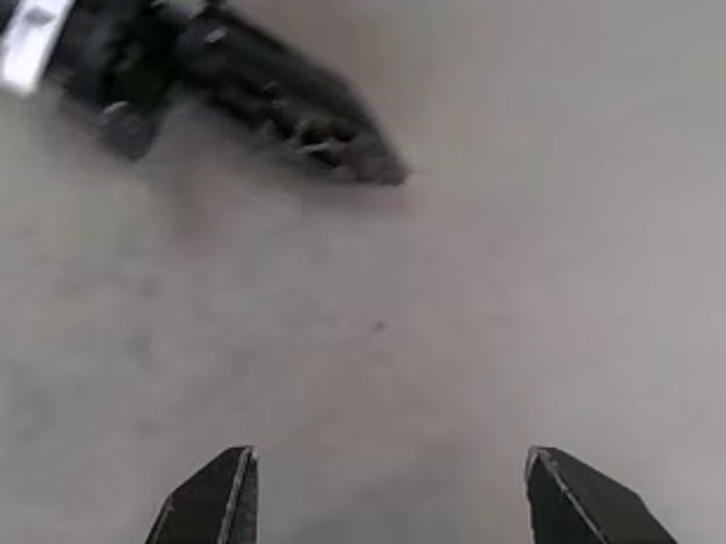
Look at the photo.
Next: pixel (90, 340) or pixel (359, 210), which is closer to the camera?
Pixel (90, 340).
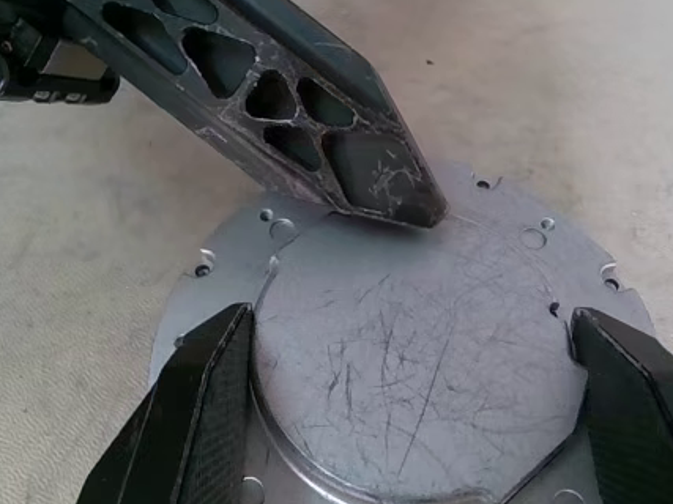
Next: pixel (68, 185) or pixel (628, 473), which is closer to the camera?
Pixel (628, 473).
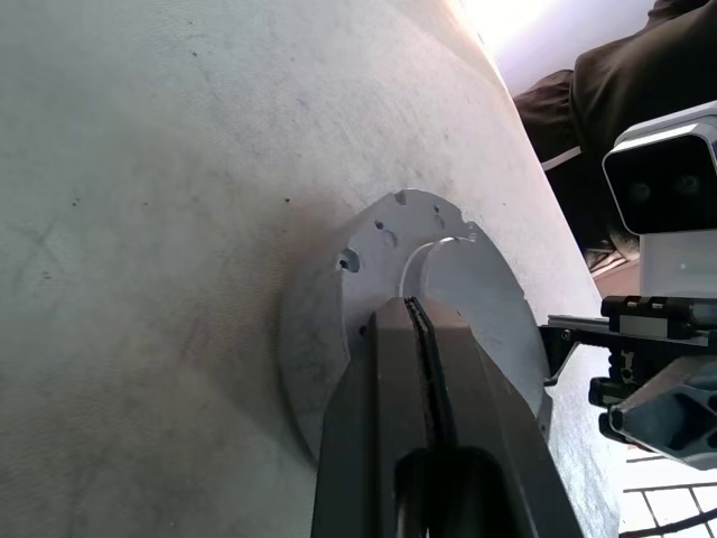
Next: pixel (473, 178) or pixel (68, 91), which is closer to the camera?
Pixel (68, 91).
